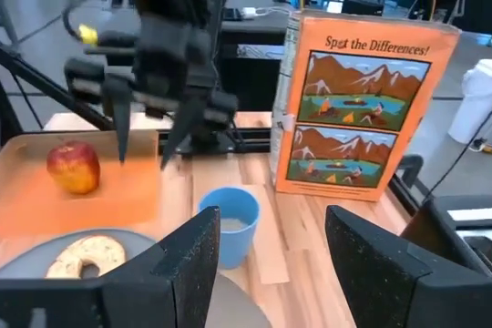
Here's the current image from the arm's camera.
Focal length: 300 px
If the photo were rotated 180 degrees, which side of the bagel would the blue cup be on, left or right?
Answer: Left
Would a rightward sideways sweep of the gripper, in the camera's view, be the direction that could clip the bagel?
Answer: No
